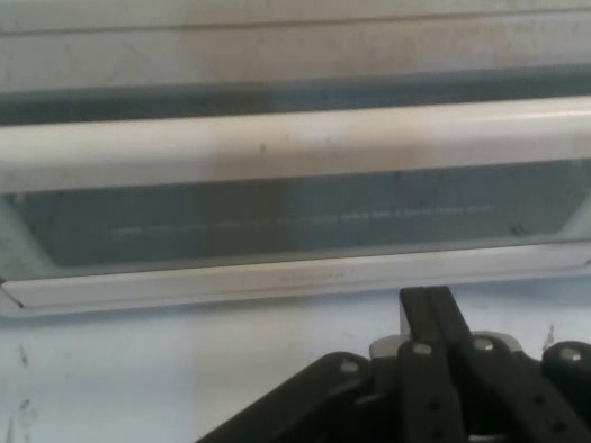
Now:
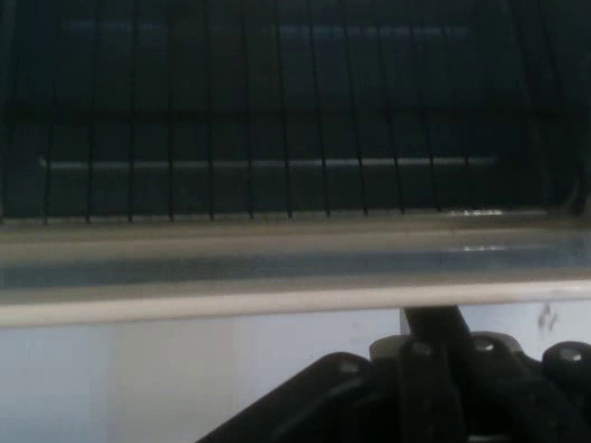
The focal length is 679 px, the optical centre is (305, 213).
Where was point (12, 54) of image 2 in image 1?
hidden
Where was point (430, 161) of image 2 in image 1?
[435, 208]
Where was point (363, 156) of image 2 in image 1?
[375, 207]
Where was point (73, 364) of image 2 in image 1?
[132, 396]
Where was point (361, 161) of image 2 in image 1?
[374, 211]
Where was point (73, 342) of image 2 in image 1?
[132, 377]
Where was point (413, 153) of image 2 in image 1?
[420, 202]
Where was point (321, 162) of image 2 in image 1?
[338, 214]
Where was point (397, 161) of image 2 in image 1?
[406, 210]
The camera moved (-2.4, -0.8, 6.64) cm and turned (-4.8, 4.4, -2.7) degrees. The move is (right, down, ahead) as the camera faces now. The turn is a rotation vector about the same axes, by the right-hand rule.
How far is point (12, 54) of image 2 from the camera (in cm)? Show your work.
In image 1: hidden, so can't triangulate
Depth by eye ~ 44.6 cm
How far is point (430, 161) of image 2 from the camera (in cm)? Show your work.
In image 1: (435, 208)
Lens distortion: small
With the camera's turn undone = (435, 208) rotated by (4.8, -4.4, 2.7) degrees = (383, 156)
Parallax in x = 383 - 430 = -47 px
Pixels from centre = 383 - 305 = 78 px
Depth = (focal length * move right - pixels from centre * move ahead) / parallax = (679 * (-2.4) - 78 * 6.64) / (-47) = (-1629.6 - 517.92) / (-47) = -2147.52 / (-47) = 45.7 cm
